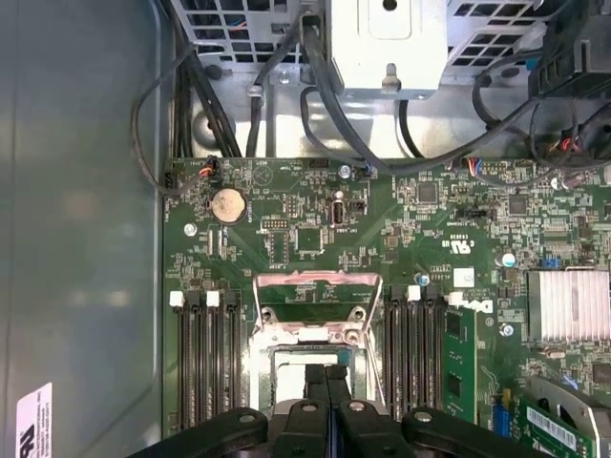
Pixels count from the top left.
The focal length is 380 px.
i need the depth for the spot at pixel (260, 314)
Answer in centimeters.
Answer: 22.5 centimeters
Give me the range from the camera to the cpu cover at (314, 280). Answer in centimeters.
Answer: 23.1 centimeters
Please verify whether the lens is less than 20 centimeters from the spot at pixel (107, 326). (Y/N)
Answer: Y
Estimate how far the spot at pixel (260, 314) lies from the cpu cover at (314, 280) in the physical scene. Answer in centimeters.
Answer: 3.8 centimeters
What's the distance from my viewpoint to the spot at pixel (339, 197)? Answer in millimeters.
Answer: 223 millimeters
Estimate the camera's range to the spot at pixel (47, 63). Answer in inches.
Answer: 4.8 inches
